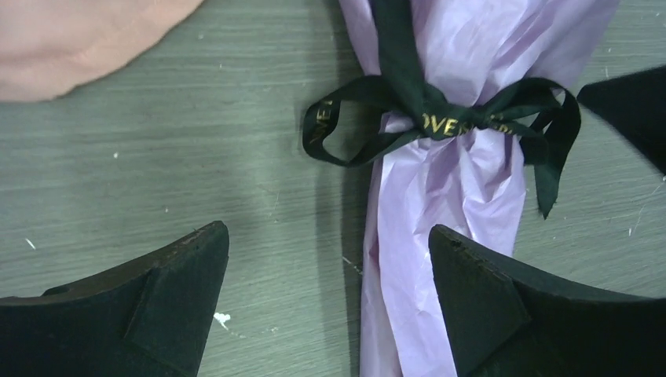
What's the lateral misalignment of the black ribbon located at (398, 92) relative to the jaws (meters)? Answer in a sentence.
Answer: The side offset from the fingertips to the black ribbon located at (398, 92) works out to 0.041 m to the right.
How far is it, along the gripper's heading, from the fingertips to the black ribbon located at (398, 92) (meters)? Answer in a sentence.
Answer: Depth-wise, along the approach, the black ribbon located at (398, 92) lies in front of the fingers by 0.089 m.
